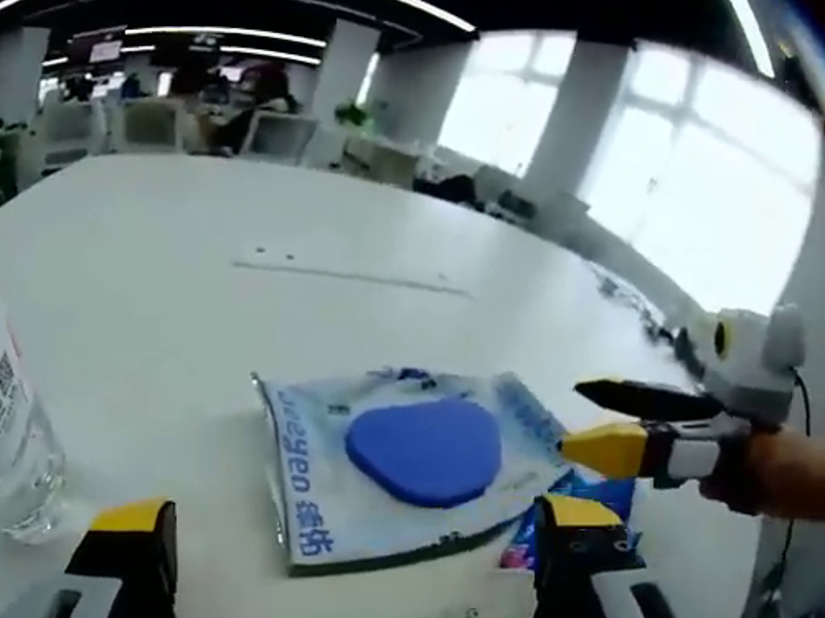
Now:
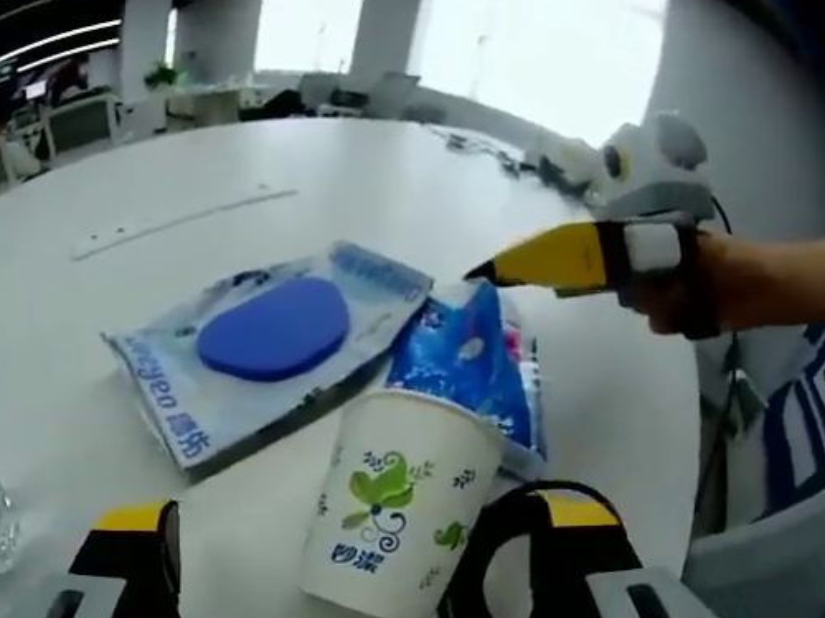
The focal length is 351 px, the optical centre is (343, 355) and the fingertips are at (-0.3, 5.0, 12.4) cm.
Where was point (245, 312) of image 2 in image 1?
[404, 415]
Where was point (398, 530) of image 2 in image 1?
out of view
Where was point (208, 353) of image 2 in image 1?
[357, 446]
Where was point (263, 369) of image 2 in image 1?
[407, 489]
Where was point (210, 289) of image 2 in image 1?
[375, 373]
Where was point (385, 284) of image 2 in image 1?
[537, 438]
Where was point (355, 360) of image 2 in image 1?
[496, 515]
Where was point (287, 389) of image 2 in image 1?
[424, 521]
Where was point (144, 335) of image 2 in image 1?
[296, 394]
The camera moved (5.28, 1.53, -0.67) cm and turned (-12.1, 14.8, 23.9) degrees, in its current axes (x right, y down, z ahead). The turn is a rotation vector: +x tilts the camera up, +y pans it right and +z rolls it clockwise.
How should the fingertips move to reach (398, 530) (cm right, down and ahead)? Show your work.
In image 1: out of view, so can't triangulate
Depth: about 9.9 cm
Right of the camera: about 1.7 cm
Down from the camera: about 5.5 cm
From the fingertips = (right, down, depth) - fingertips = (1.7, 5.5, 9.9) - (-0.3, 5.0, 12.4) = (2.0, 0.5, -2.5) cm
Between the fingers? maybe
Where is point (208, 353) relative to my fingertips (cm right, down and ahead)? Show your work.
In image 1: (357, 446)
Lens distortion: too large to triangulate
Depth: about 19.8 cm
Right of the camera: about -8.0 cm
Down from the camera: about -0.1 cm
From the fingertips = (right, down, depth) - fingertips = (-8.0, -0.1, 19.8) - (-0.3, 5.0, 12.4) = (-7.7, -5.1, 7.4) cm
Between the fingers? no
